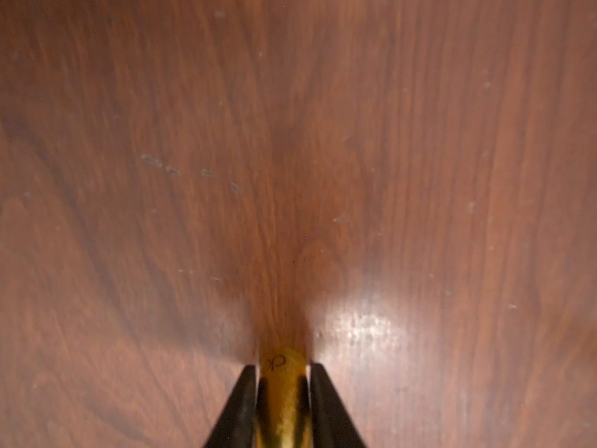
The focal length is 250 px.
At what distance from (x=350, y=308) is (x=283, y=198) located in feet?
0.157

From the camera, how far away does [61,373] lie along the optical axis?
0.335ft

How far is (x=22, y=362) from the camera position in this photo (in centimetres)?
10.0

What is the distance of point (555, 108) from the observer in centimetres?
8.4

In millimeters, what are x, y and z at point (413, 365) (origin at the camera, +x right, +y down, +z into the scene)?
(47, 55, 105)

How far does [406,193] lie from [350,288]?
37mm

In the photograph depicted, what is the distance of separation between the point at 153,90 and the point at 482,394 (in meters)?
0.169

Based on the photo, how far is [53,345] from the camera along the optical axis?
99 millimetres

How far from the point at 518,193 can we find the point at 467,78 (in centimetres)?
4.1

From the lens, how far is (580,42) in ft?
0.261

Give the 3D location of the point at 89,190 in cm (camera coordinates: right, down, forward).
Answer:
(-7.4, -1.1, 8.5)

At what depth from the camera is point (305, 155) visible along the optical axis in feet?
0.277

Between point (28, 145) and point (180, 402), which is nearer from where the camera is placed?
point (28, 145)

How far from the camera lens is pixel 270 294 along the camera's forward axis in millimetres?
95

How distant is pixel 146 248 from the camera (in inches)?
3.54
